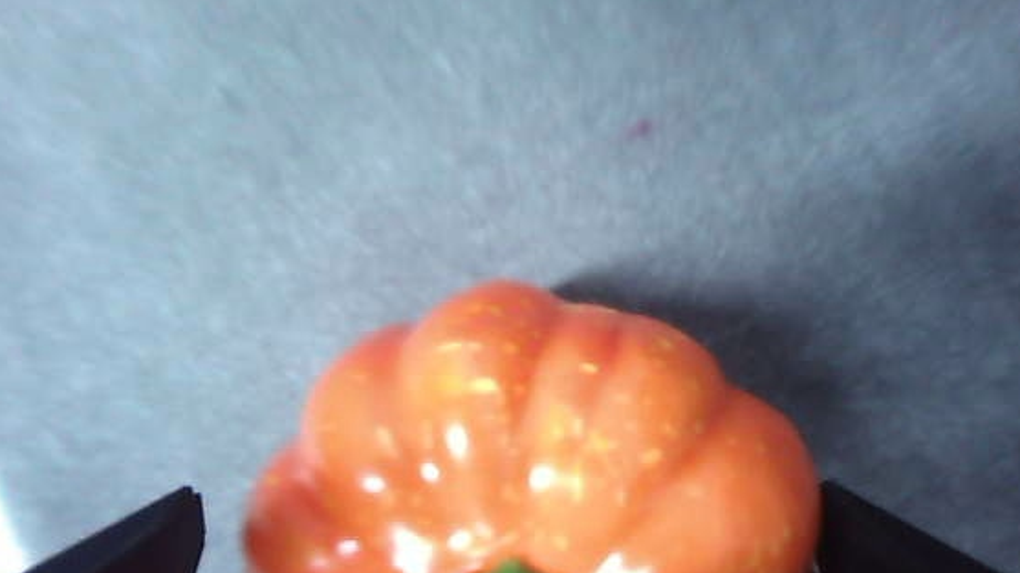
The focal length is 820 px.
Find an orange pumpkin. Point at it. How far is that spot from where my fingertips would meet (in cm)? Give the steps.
Where the fingertips would meet: at (511, 512), depth ≈ 12.3 cm
Orange pumpkin: at (533, 535), depth ≈ 9.6 cm
Ahead = object depth - fingertip depth = 9.6 - 12.3 = -2.7 cm
Right of the fingertips ≈ 0.2 cm
Down from the fingertips ≈ -0.4 cm
Distance = √(ahead² + right² + down²) = √((-2.7)² + 0.2² + (-0.4)²) = 2.7 cm
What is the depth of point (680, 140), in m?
0.149
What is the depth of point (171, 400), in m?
0.163
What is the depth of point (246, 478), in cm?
16.1
